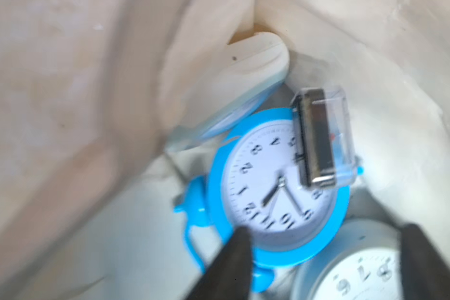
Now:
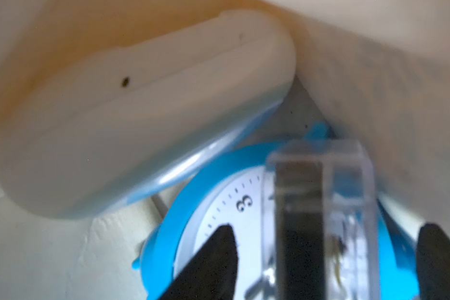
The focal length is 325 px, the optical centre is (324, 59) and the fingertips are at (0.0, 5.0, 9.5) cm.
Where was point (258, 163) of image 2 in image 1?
[265, 122]
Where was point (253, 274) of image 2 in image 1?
[266, 188]
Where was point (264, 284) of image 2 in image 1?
[278, 188]
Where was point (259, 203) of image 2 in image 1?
[266, 147]
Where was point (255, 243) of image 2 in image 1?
[267, 170]
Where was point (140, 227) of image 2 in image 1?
[173, 187]
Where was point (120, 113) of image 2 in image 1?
[231, 73]
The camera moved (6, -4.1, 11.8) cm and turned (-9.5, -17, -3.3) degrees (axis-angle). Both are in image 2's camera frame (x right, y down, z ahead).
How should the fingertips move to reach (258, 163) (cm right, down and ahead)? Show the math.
In image 1: (265, 122)
Lens distortion: small
Corrected for the turn = (265, 122) rotated by (9.5, 17, 3.3) degrees = (361, 66)
Parallax in x = 361 − 258 = 103 px
Pixels from centre = 361 − 324 = 37 px
Depth = (focal length × move right − pixels from centre × move ahead) ÷ parallax = (325 × 6 − 37 × 11.8) ÷ 103 = (1950 − 436.6) ÷ 103 = 1513.4 ÷ 103 = 14.7 cm
Right of the camera ≈ -3.0 cm
Down from the camera ≈ 4.4 cm
From the fingertips = (right, down, depth) − fingertips = (-3.0, 4.4, 14.7) − (0.0, 5.0, 9.5) = (-3.0, -0.6, 5.2) cm
Would closing now pinch that exact spot? no
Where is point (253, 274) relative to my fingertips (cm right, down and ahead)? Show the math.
In image 1: (266, 188)
Lens distortion: small
Corrected for the turn = (266, 188) rotated by (9.5, 17, 3.3) degrees = (358, 127)
Parallax in y = 127 − 274 = -147 px
Pixels from centre = 127 − 59 = 68 px
Depth = (focal length × move down − pixels from centre × move ahead) ÷ parallax = (325 × (-4.1) − 68 × 11.8) ÷ (-147) = (-1332.5 − 802.4) ÷ (-147) = -2134.9 ÷ (-147) = 14.5 cm
Right of the camera ≈ -3.2 cm
Down from the camera ≈ 9.0 cm
From the fingertips = (right, down, depth) − fingertips = (-3.2, 9.0, 14.5) − (0.0, 5.0, 9.5) = (-3.2, 4.0, 5.0) cm
Would closing now pinch that exact spot? no
